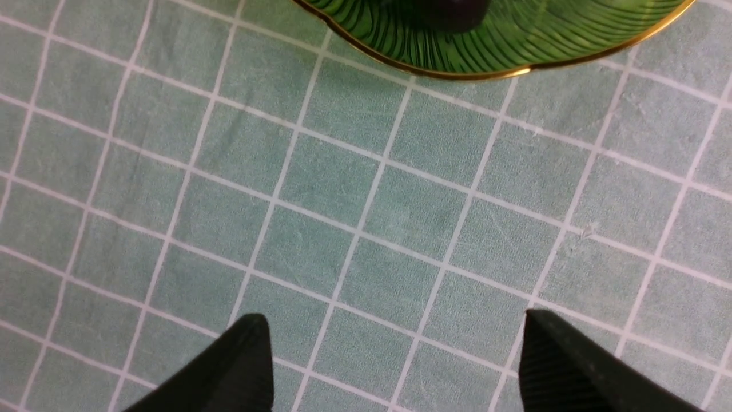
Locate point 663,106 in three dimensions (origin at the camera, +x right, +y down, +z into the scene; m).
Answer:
(0.138, -0.053, 0.252)

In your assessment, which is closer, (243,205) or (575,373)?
(575,373)

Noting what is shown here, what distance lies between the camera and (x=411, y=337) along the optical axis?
10.64 inches

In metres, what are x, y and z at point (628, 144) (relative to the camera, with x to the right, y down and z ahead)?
(0.123, -0.035, 0.255)

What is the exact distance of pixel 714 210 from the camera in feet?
0.83

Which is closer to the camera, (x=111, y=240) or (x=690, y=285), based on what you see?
(x=690, y=285)

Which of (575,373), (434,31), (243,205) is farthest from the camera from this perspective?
(243,205)

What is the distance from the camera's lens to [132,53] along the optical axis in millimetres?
275

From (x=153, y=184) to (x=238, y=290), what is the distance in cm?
7.3

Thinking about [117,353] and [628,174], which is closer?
[628,174]

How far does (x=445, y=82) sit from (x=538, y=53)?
0.05 meters

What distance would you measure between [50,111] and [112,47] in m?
0.05

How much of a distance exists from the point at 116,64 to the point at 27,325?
15.4 centimetres

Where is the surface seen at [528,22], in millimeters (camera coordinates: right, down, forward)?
(72, -93, 249)

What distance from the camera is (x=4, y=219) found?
0.29 metres

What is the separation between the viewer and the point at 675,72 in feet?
0.82

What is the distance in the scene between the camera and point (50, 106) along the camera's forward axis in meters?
0.28

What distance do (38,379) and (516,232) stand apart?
0.28 m

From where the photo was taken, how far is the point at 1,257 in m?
0.29

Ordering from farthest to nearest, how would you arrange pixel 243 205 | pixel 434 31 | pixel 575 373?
pixel 243 205
pixel 434 31
pixel 575 373

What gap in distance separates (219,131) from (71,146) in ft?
0.27

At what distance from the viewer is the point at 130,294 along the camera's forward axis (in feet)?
0.93

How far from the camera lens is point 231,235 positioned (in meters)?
0.28
